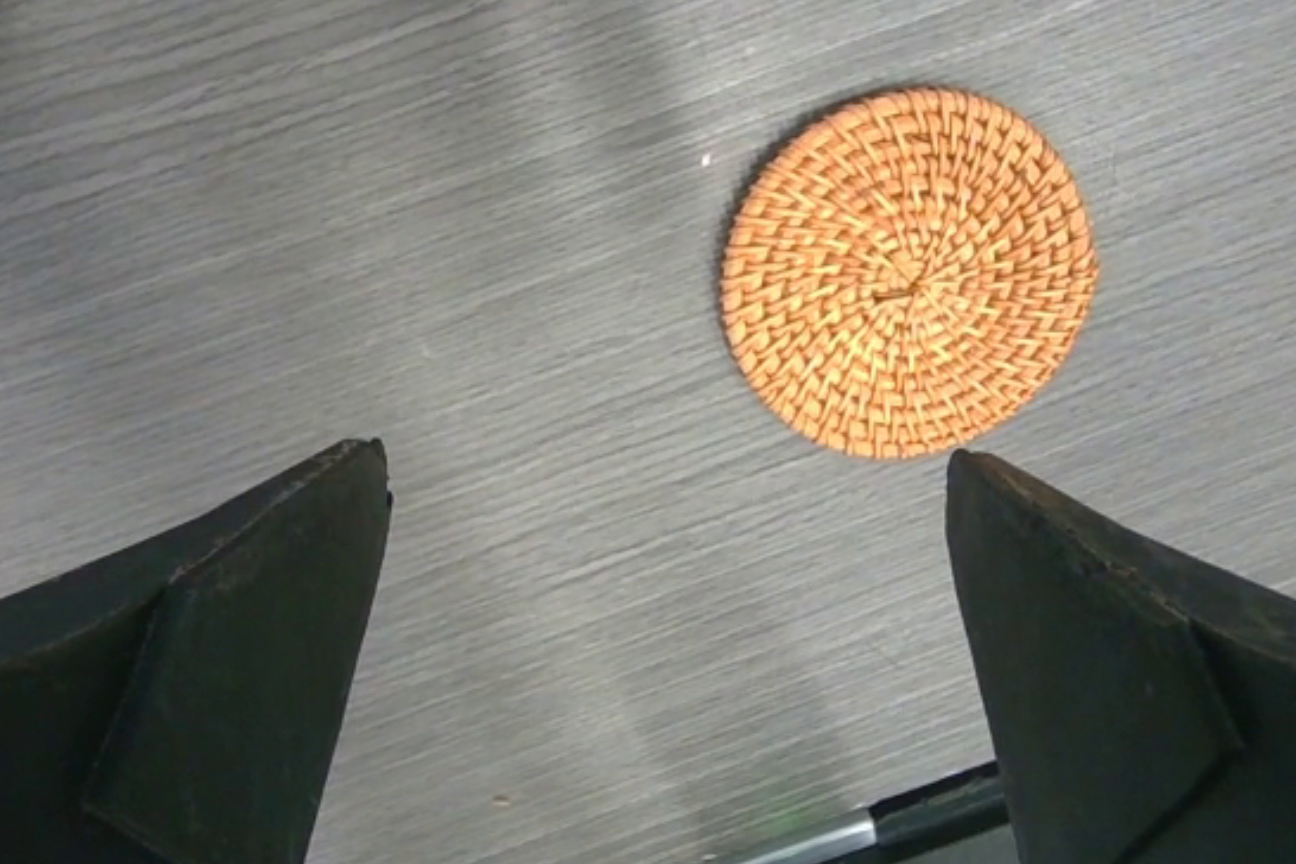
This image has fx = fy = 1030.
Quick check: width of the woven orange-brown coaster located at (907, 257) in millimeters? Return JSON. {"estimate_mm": 96}
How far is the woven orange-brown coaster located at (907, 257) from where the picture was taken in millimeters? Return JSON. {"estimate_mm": 262}
